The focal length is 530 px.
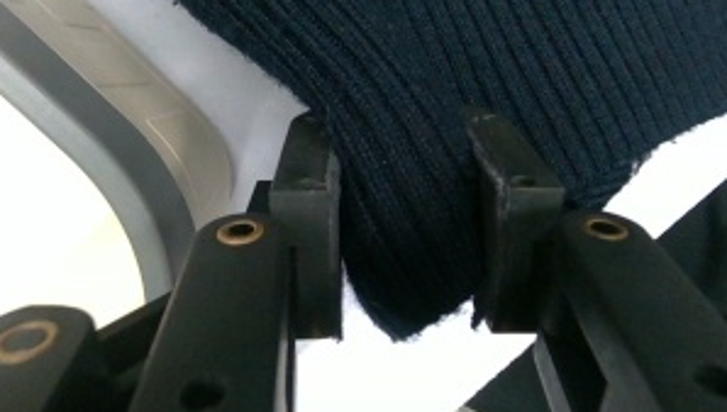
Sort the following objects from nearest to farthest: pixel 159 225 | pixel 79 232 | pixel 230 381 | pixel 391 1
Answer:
1. pixel 230 381
2. pixel 159 225
3. pixel 391 1
4. pixel 79 232

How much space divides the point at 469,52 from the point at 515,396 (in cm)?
24.4

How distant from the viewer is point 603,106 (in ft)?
0.41

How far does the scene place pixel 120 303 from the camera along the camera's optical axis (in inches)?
6.49

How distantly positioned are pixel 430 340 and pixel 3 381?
0.14m

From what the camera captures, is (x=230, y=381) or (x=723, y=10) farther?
(x=723, y=10)

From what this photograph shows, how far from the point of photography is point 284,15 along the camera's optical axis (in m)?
0.10

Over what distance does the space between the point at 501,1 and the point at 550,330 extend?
0.08m

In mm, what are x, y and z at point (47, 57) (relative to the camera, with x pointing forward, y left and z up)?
(85, 52, 24)

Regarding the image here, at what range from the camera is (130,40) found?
5.94 inches

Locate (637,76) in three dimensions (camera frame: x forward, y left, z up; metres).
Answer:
(0.126, -0.067, 0.031)

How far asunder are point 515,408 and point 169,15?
0.28 m

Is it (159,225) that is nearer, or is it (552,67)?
(159,225)

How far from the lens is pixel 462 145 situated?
0.331 feet

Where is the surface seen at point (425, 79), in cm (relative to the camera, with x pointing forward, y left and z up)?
(10.6, -1.3, 2.6)

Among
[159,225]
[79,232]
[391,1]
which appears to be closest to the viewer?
[159,225]

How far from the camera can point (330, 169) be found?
0.299ft

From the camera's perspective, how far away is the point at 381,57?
10.4 centimetres

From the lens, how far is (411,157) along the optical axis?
0.328 feet

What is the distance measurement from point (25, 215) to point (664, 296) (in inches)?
6.52

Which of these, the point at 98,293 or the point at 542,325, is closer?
the point at 542,325

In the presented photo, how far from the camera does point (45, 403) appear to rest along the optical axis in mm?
52

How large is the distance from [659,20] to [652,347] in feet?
0.33
